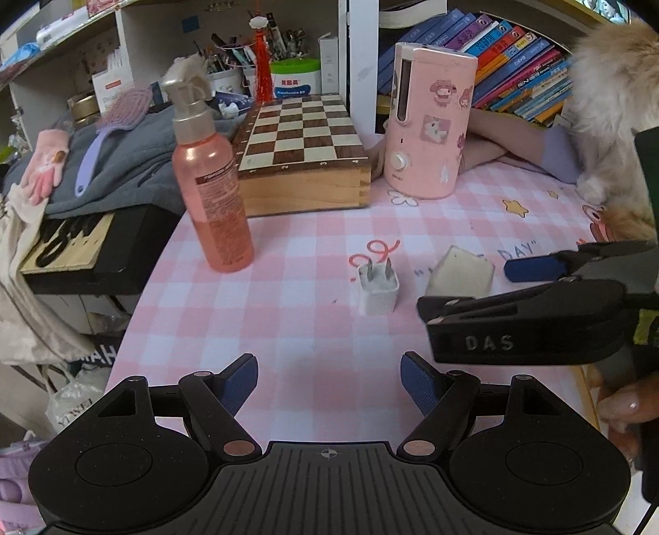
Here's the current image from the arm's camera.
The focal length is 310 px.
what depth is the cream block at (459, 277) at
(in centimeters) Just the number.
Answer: 20.4
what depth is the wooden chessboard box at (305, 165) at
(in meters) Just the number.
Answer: 0.269
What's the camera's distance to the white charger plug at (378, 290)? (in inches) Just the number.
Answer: 7.9
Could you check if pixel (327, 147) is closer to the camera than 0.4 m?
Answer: yes
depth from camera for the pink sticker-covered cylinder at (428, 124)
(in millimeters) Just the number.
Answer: 248
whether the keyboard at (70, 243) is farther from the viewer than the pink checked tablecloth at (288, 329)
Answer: yes
